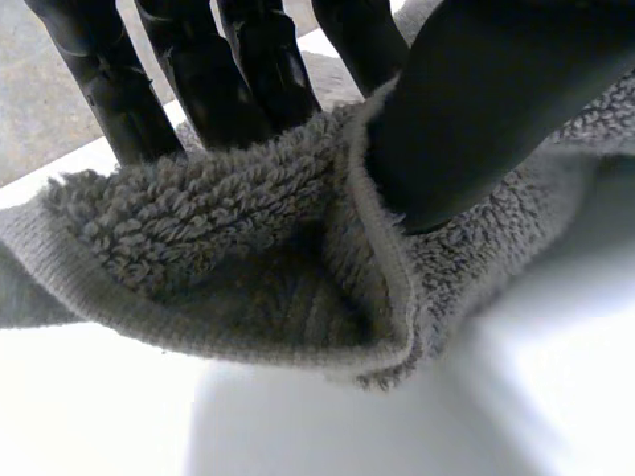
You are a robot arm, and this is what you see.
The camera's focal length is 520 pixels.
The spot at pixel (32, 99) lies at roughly 25 inches from the camera.
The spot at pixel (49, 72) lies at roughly 24 inches from the camera.
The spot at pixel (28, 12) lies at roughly 23 inches from the camera.
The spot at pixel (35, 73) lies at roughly 24 inches from the camera.
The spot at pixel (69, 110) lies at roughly 25 inches from the camera.
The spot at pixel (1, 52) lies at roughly 23 inches from the camera.
